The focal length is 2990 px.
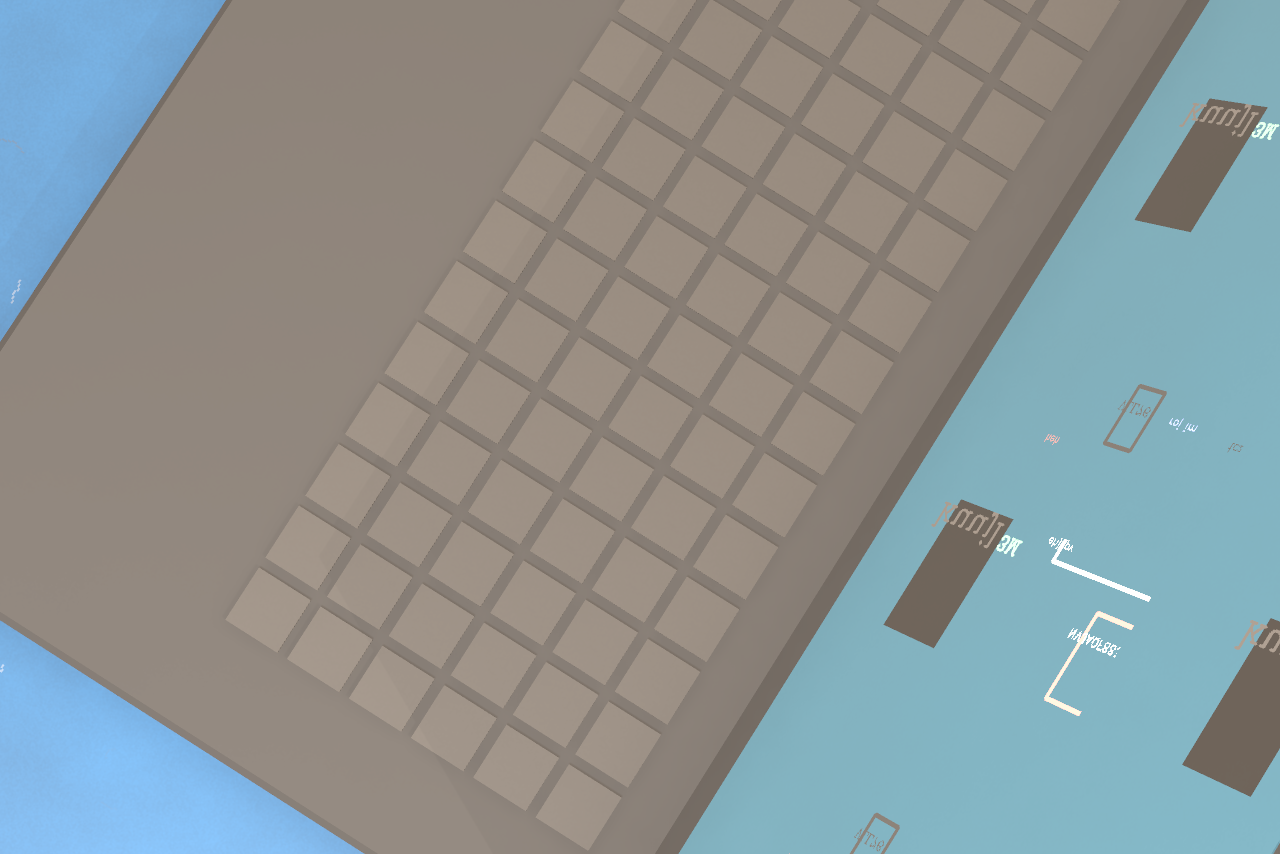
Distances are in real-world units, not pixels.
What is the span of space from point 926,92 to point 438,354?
0.478ft

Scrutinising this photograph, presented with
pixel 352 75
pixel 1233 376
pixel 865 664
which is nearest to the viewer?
pixel 1233 376

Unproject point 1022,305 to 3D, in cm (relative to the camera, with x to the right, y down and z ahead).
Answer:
(9.9, -3.1, 77.2)

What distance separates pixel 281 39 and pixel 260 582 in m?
0.144

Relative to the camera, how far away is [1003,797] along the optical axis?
676 mm

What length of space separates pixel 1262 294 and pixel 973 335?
0.099 m

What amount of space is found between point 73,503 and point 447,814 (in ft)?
0.415

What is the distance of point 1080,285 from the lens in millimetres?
758

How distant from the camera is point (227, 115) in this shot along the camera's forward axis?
789 mm

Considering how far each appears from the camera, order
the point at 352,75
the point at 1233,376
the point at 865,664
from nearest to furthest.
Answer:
the point at 1233,376 < the point at 865,664 < the point at 352,75

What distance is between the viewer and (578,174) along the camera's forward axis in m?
0.785

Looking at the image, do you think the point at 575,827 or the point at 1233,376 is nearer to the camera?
the point at 1233,376

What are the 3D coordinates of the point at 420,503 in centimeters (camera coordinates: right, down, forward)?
(-5.7, 2.0, 77.5)

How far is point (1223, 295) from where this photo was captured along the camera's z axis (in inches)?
28.08

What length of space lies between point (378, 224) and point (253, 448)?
0.221 feet

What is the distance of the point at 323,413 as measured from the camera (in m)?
0.779

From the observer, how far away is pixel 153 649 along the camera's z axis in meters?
0.772

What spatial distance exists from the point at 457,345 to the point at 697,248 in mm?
68

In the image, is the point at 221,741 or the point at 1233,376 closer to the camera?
the point at 1233,376

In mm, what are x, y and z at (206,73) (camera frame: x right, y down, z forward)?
(-115, -93, 790)

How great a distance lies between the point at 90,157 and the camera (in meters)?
0.800

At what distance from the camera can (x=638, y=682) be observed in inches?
30.31

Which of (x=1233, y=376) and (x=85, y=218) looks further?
(x=85, y=218)
